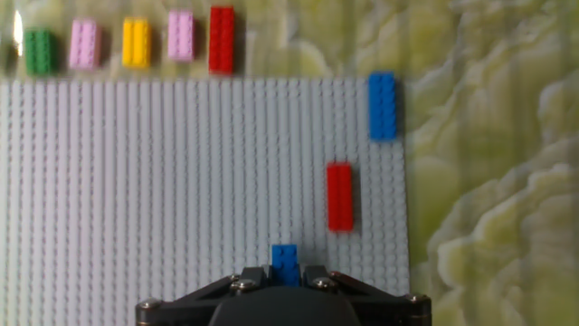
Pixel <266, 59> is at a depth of 29.2 centimetres.
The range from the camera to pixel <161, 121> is 28.5 centimetres.
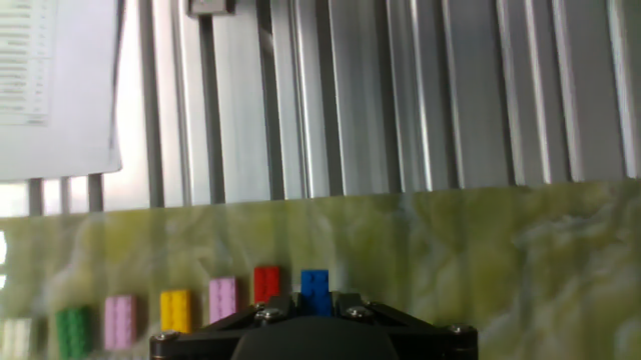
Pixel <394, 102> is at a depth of 30.8 centimetres.
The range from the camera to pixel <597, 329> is 29.9 centimetres.
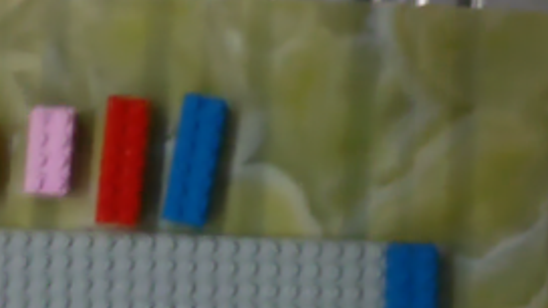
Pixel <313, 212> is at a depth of 35.4 centimetres.
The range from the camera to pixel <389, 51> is 36.4 centimetres.
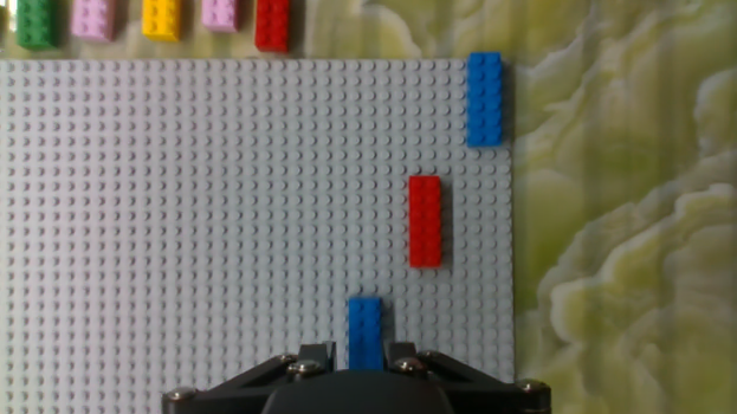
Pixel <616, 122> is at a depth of 28.7 centimetres.
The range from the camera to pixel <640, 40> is 28.7 centimetres.
